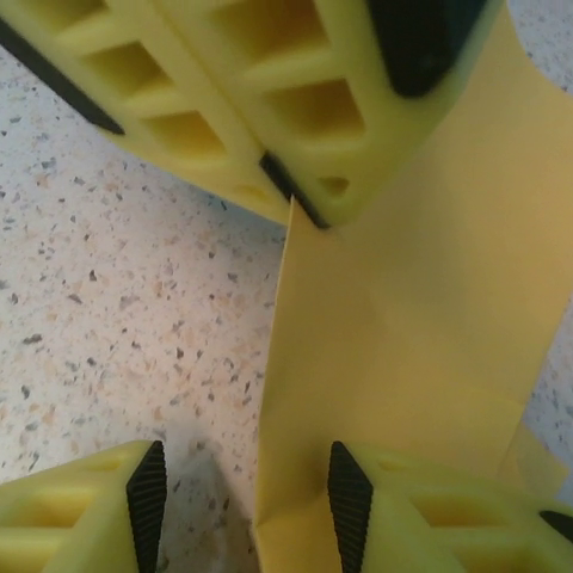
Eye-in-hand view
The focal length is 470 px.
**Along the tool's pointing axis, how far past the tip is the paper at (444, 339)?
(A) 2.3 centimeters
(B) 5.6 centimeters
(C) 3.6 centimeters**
C

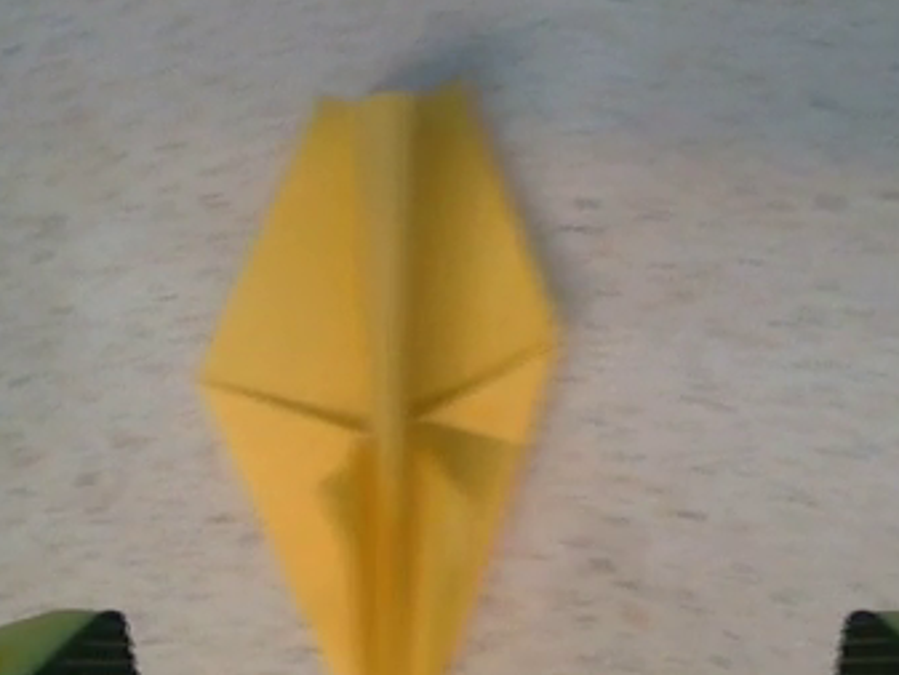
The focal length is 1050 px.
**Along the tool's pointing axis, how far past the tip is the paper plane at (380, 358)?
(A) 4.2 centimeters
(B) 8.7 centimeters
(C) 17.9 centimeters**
C

